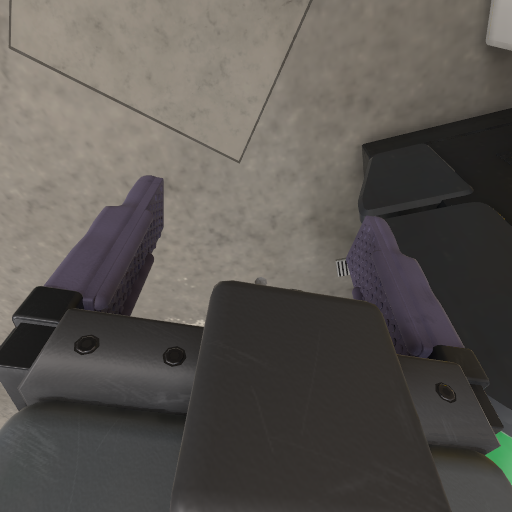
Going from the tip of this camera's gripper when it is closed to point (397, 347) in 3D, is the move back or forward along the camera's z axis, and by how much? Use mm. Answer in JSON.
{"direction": "back", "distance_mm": 50}

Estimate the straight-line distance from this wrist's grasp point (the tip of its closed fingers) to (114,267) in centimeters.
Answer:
7.8

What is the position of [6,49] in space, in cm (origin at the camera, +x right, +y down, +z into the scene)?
(-74.3, -61.5, 95.6)

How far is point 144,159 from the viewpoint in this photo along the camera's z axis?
3.800 feet

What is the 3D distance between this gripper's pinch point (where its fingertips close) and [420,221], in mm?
650

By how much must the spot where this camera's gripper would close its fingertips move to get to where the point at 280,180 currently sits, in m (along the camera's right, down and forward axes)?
(0.088, -0.263, 1.034)

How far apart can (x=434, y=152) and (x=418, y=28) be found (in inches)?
13.50

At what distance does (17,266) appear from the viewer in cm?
151.6

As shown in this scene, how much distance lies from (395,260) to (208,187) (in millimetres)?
1149

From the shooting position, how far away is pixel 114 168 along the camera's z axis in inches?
46.63

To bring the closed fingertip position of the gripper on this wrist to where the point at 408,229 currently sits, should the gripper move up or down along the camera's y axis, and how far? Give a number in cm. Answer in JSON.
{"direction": "up", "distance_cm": 4.0}

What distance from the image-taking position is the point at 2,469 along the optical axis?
0.156ft

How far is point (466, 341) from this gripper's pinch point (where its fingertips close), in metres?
0.460

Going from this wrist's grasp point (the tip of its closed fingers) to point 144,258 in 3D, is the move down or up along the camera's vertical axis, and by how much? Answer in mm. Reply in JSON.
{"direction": "down", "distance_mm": 18}

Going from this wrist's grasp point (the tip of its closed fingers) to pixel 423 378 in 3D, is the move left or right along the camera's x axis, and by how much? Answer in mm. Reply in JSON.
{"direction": "right", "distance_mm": 36}

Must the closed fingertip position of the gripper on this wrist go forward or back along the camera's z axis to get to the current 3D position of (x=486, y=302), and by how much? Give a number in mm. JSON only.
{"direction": "forward", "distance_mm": 352}

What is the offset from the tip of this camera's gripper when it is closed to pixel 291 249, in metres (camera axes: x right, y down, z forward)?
(0.151, -0.011, 1.237)

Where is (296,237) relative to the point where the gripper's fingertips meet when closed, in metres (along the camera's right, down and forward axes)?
(0.168, -0.061, 1.196)

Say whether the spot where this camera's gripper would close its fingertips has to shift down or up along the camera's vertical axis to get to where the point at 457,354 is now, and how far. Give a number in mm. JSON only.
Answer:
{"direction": "down", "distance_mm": 46}

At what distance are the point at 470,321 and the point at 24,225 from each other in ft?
5.220
